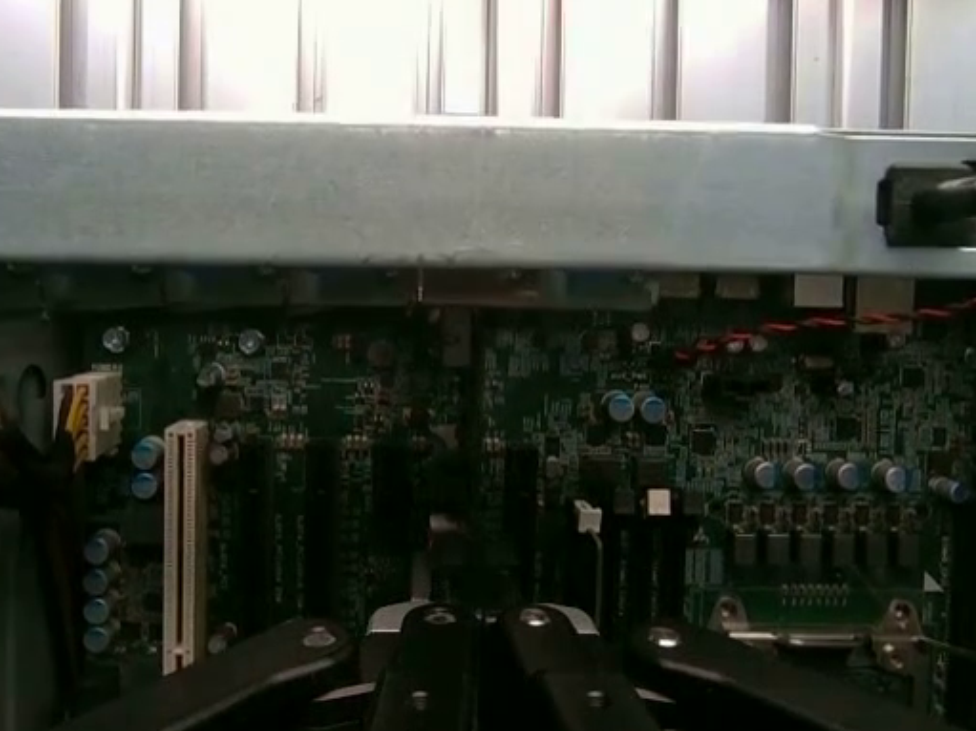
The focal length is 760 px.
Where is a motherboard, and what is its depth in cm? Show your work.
Position in the image: (734, 459)
Endpoints: (84, 484), (968, 498)
Size in the image = sqrt((968 - 84)**2 + (498 - 484)**2) = 884 px
Physical size ~ 27.7 cm
Depth = focal length * physical size / size in the image = 760 * 27.7 / 884 = 23.8 cm
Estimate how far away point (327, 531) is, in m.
0.233
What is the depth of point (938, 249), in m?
0.086
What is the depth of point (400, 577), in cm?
23.5
